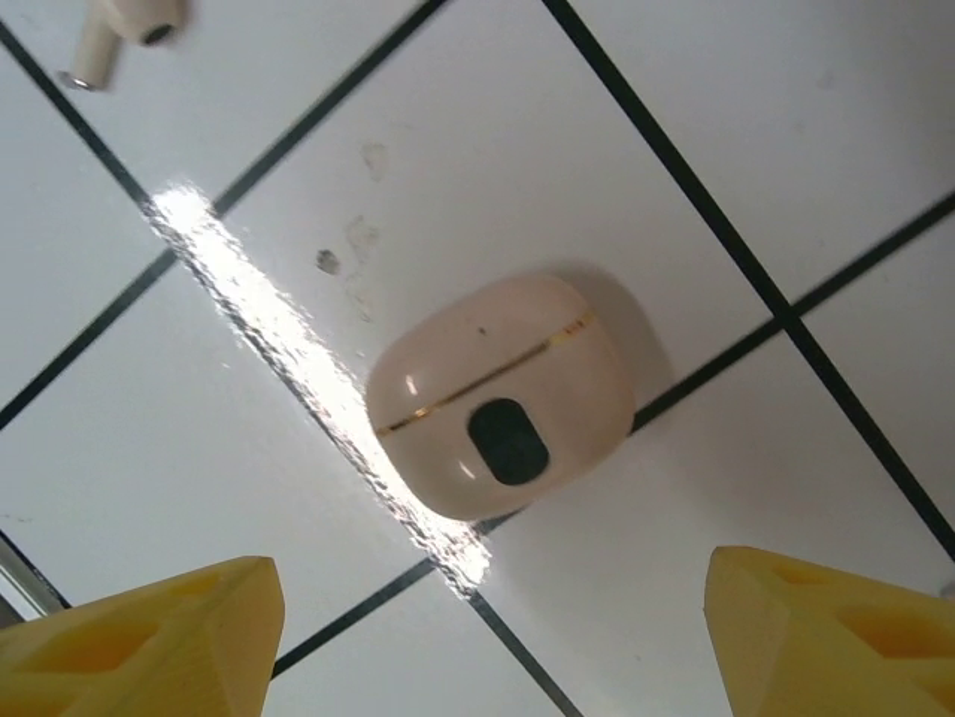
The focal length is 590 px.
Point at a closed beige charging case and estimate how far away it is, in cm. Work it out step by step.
Pixel: (500, 392)
Edges: (391, 460), (609, 337)
Span in the image = √((609 − 391)² + (460 − 337)²) = 250 px
Physical span ≈ 5.2 cm
Depth = focal length × physical span ÷ span in the image = 590 × 5.2 ÷ 250 = 12.3 cm
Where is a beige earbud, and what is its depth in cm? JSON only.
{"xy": [126, 27], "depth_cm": 13.0}
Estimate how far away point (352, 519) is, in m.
0.151
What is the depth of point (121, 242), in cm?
14.3
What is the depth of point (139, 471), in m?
0.156
